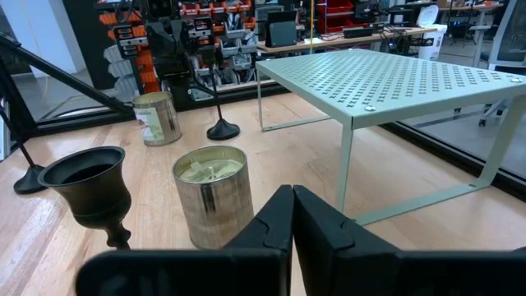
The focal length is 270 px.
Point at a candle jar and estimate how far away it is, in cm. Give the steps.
Pixel: (210, 169)
Opposite edges: (182, 205), (249, 187)
Size in pixels = √((249 - 182)² + (205 - 187)²) = 69 px
Actual size ≈ 6.8 cm
Distance from the camera = focal length × actual size / size in pixels = 270 × 6.8 / 69 = 26.6 cm
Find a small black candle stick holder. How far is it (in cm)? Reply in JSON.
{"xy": [92, 183], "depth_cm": 10.8}
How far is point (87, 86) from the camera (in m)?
0.620
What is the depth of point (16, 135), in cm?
44.2
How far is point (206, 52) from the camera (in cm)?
51.9
